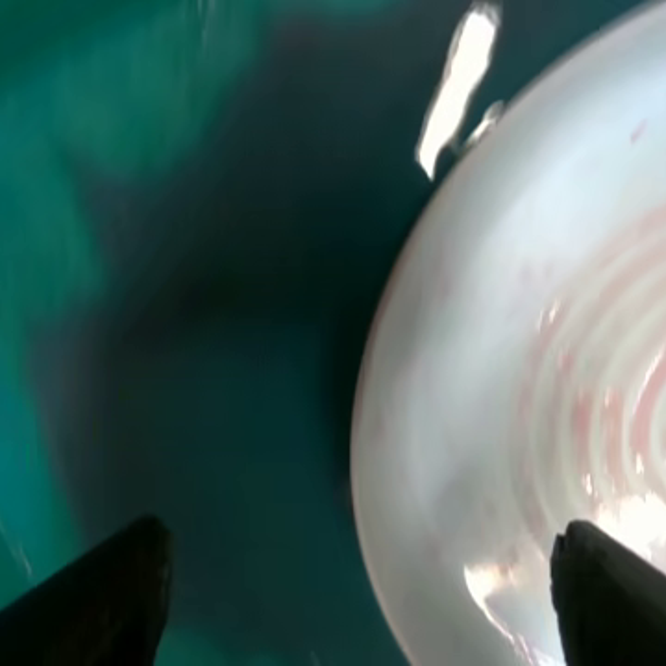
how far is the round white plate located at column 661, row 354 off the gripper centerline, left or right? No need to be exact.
7 centimetres right
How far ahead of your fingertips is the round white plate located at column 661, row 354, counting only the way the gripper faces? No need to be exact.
about 5 centimetres
